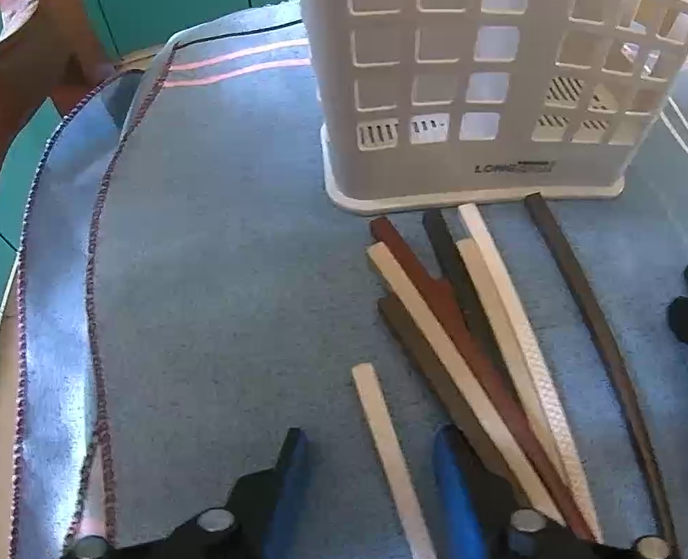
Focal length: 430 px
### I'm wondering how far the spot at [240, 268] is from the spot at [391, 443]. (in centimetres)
Around 7.9cm

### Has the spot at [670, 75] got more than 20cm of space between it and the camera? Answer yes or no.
No

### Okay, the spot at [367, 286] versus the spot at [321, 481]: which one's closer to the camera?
The spot at [321, 481]

